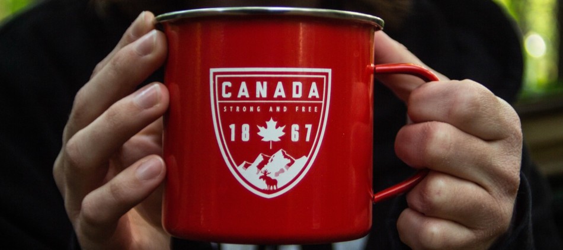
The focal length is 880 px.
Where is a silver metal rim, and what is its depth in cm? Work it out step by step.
Position in the image: (272, 12)
Opposite edges: (158, 16), (382, 19)
Size in the image = sqrt((382 - 158)**2 + (19 - 16)**2) = 224 px
Real size ~ 8.6 cm
Depth = focal length * real size / size in the image = 880 * 8.6 / 224 = 33.8 cm
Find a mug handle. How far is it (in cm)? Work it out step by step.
Position in the image: (425, 77)
Opposite edges: (399, 194), (405, 63)
Size in the image = sqrt((405 - 399)**2 + (194 - 63)**2) = 131 px
Real size ~ 5.6 cm
Depth = focal length * real size / size in the image = 880 * 5.6 / 131 = 37.6 cm
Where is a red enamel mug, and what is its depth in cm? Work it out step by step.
Position in the image: (272, 125)
Opposite edges: (265, 242), (277, 9)
Size in the image = sqrt((277 - 265)**2 + (242 - 9)**2) = 233 px
Real size ~ 9.1 cm
Depth = focal length * real size / size in the image = 880 * 9.1 / 233 = 34.4 cm
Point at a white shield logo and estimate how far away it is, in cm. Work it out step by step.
Position in the image: (269, 123)
Opposite edges: (266, 196), (271, 67)
Size in the image = sqrt((271 - 266)**2 + (196 - 67)**2) = 129 px
Real size ~ 5.0 cm
Depth = focal length * real size / size in the image = 880 * 5.0 / 129 = 34.1 cm
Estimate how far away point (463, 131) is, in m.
0.38
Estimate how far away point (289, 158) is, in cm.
34.2
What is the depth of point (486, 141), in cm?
38.0
